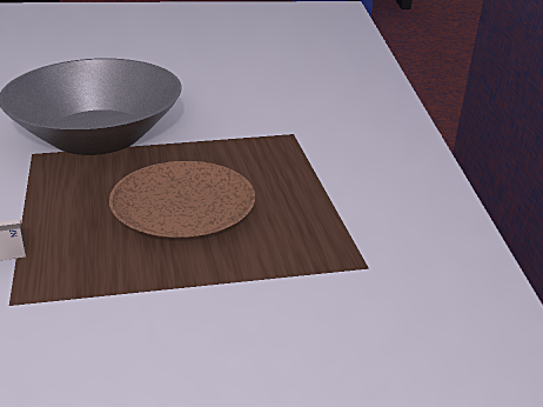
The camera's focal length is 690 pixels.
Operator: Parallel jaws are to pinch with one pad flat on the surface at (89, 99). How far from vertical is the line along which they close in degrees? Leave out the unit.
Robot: 46
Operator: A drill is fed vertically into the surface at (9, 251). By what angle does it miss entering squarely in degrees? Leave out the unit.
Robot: 90
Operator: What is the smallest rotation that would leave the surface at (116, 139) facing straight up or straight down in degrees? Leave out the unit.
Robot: 47
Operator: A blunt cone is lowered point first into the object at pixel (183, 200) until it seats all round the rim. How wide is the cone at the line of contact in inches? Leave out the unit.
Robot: 5.2
